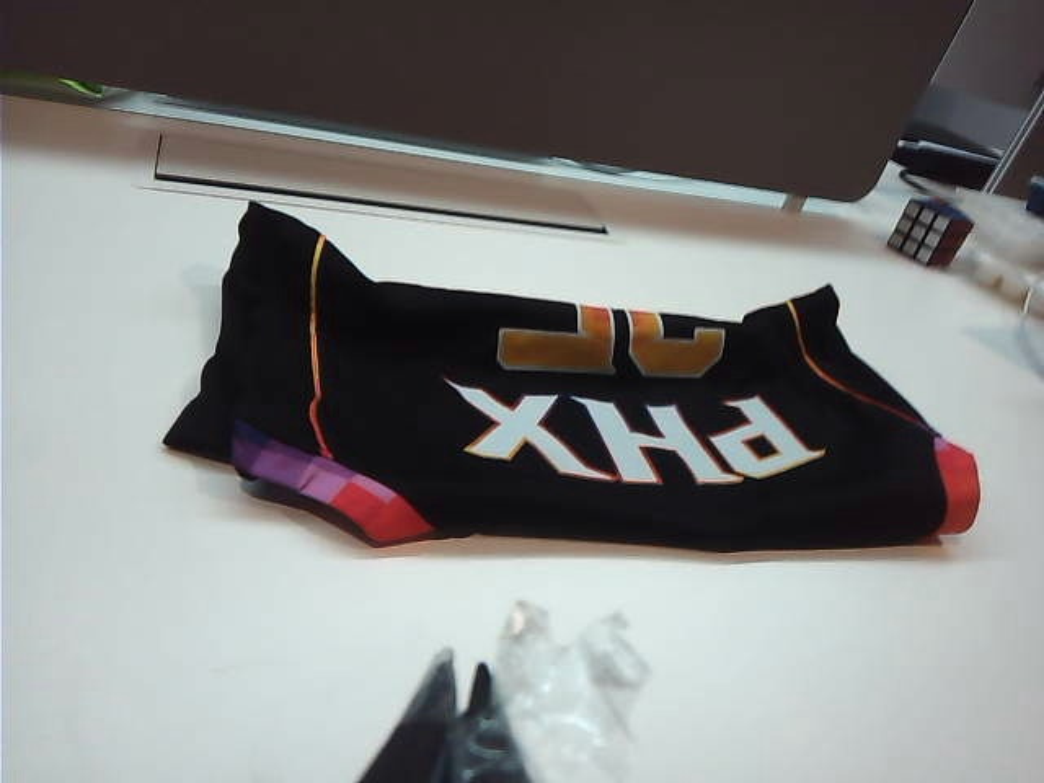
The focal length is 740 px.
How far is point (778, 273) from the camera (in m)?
0.736
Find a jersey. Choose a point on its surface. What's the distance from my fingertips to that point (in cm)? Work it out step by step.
Where the fingertips would meet: pixel (463, 690), depth ≈ 9.5 cm
Jersey: pixel (571, 424), depth ≈ 39.6 cm
Ahead = object depth - fingertip depth = 39.6 - 9.5 = 30.1 cm
Right of the fingertips ≈ 2.8 cm
Down from the fingertips ≈ -2.1 cm
Distance = √(ahead² + right² + down²) = √(30.1² + 2.8² + (-2.1)²) = 30.3 cm
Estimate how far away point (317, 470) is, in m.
0.308
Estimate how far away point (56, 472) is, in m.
0.296
